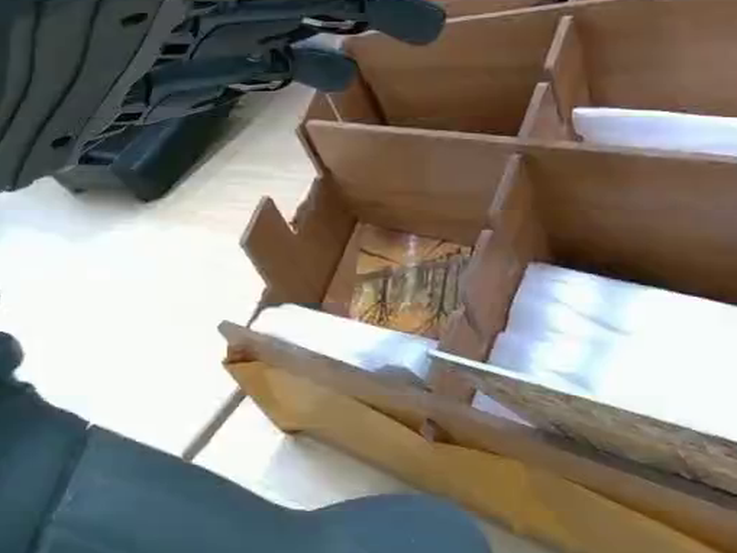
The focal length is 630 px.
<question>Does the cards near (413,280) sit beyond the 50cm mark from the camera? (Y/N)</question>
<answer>N.</answer>
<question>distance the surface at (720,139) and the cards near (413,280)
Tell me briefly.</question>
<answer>~12.1cm</answer>
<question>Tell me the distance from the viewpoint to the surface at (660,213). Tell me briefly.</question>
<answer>The depth is 17.0cm.</answer>
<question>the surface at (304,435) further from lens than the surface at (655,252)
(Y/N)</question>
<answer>Y.</answer>
